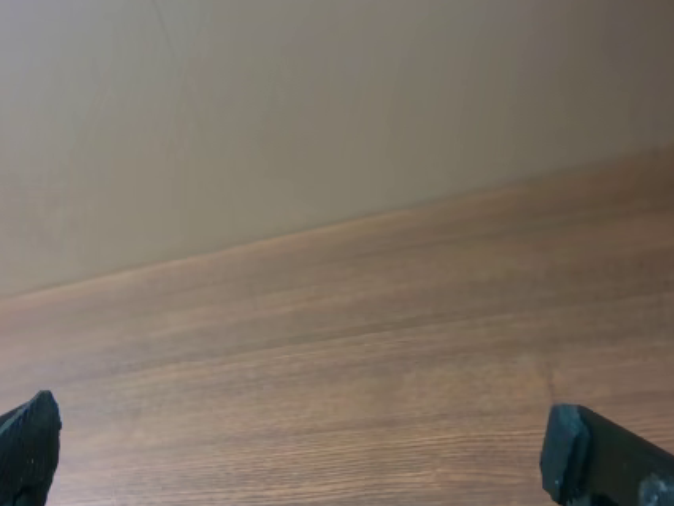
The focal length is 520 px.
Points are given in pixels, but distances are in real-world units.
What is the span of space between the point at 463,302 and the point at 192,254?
0.390m

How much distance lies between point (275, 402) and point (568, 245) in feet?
0.942

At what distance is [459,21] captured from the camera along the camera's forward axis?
528 mm

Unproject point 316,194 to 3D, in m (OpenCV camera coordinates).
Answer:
(-0.026, -0.072, 0.630)

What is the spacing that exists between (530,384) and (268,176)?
395 millimetres

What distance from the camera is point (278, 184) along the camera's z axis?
2.057 ft

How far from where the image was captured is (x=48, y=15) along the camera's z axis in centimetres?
54.6

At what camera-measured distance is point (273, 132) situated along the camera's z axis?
23.45 inches

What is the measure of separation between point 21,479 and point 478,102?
0.564m

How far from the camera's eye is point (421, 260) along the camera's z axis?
50.6 centimetres

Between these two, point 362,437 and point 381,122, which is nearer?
point 362,437

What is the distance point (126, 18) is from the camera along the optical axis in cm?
54.3

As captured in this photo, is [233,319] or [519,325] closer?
[519,325]

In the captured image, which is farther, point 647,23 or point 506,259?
point 647,23

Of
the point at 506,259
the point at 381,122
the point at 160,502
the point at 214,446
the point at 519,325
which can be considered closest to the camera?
the point at 160,502

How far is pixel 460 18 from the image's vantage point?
0.527 meters

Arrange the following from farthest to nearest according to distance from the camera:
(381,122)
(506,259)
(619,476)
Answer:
(381,122), (506,259), (619,476)

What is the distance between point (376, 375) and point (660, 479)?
0.318m

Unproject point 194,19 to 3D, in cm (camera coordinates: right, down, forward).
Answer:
(-15.5, -25.3, 54.1)

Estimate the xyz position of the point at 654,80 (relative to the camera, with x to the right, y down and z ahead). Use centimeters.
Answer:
(32.9, -18.0, 54.4)

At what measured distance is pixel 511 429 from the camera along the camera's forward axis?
311 millimetres

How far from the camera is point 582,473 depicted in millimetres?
89

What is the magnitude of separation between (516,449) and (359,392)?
113 millimetres
